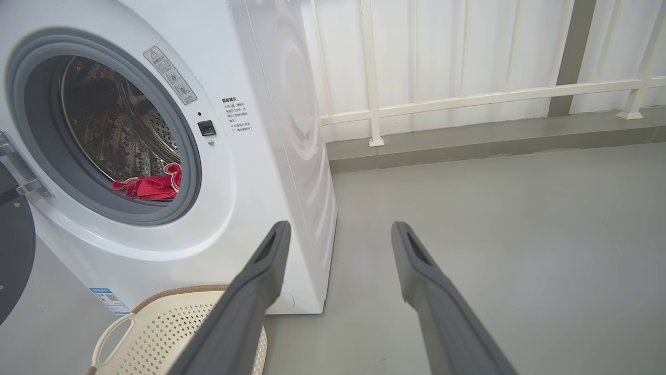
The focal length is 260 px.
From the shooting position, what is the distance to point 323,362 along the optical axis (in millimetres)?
493

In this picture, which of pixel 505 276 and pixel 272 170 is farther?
pixel 505 276

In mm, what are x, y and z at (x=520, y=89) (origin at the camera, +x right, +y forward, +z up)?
(761, 988, 391)

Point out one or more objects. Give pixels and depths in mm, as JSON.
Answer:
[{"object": "white railing", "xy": [468, 98], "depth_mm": 1032}]

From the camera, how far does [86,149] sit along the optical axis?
0.514 meters

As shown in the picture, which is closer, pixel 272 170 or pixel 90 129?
pixel 272 170

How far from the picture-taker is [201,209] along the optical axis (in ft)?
1.519

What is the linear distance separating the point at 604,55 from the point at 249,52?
48.22 inches

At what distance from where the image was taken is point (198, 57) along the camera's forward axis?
0.310 meters

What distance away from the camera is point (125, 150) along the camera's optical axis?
2.048 ft

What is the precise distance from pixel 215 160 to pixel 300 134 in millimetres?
179

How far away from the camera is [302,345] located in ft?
1.737

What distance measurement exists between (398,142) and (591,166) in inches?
27.20

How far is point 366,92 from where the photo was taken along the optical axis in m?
1.087

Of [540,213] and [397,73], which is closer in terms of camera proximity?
[540,213]

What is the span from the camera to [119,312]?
2.116 ft

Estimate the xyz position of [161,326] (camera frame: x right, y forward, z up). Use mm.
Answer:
(-379, 555, -312)

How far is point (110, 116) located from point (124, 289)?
1.381ft
